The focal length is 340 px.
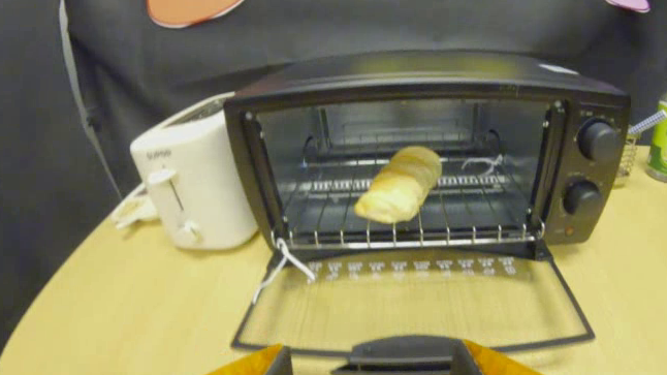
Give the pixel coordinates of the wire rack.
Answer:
(418, 219)

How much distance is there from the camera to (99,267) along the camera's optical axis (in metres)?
0.39

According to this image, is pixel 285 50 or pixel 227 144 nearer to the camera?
pixel 227 144

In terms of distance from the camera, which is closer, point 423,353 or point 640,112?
point 423,353

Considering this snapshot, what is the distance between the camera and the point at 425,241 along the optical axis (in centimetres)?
28.0

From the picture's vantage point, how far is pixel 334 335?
0.24 meters

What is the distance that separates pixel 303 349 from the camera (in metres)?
0.22

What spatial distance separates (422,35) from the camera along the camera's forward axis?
1.793 feet

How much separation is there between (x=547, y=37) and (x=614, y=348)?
628 mm

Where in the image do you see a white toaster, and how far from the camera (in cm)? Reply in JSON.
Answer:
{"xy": [192, 179], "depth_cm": 31.4}

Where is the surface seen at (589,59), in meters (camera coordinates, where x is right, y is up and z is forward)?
(0.505, 0.332, 0.502)

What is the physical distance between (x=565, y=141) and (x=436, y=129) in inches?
9.99

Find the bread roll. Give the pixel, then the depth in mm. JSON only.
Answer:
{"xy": [399, 184], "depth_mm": 260}

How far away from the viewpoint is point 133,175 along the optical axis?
0.77 metres

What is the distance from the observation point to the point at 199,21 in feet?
1.91

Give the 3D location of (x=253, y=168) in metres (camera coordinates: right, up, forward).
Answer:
(-0.068, 0.019, 0.282)

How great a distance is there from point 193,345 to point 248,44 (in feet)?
1.92

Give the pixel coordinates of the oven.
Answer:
[477,209]

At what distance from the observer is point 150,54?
620mm

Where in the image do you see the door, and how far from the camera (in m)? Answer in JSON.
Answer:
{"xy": [412, 312], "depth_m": 0.243}

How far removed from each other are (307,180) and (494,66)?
0.24m

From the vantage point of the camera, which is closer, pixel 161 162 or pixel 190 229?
pixel 161 162
